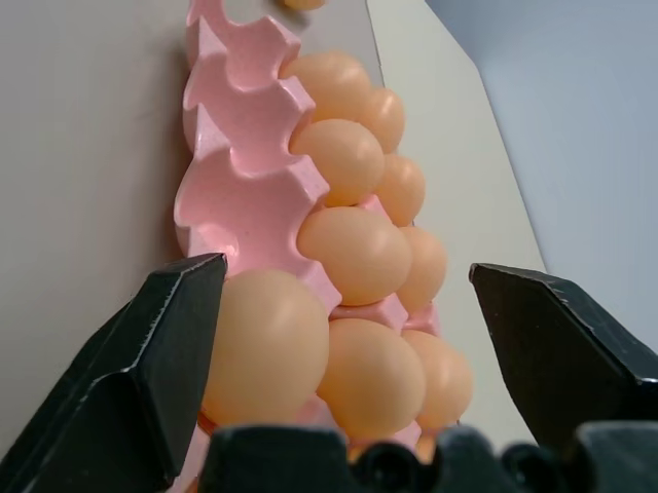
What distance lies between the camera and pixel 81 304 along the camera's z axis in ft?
0.368

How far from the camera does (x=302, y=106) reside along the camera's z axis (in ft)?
0.559

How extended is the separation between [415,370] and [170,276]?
9.2 cm

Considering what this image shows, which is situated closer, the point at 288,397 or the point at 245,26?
the point at 288,397

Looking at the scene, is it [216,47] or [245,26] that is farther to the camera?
[245,26]

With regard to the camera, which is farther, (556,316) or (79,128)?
(79,128)

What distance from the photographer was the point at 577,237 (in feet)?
1.780

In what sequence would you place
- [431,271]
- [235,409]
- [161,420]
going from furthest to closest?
[431,271] > [235,409] > [161,420]

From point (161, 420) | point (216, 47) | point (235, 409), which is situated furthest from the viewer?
point (216, 47)

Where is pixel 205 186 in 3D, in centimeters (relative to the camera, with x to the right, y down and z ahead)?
(-3.8, -1.9, 12.9)

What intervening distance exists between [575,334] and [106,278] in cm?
11.9

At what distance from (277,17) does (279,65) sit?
91 mm

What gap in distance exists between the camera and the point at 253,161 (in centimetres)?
15.3

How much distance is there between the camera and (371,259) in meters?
0.144

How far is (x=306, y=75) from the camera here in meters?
0.183

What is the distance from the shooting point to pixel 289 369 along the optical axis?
9.8 cm

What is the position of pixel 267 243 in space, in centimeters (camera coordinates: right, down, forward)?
(-2.0, -0.1, 14.3)

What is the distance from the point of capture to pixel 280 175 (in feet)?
0.472

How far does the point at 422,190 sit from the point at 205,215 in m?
0.116

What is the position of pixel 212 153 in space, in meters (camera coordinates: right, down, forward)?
(-0.034, -0.028, 0.123)

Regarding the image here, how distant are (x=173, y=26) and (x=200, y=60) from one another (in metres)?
0.056

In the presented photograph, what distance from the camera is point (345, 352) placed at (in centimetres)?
13.0

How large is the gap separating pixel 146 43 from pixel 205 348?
13.7 cm
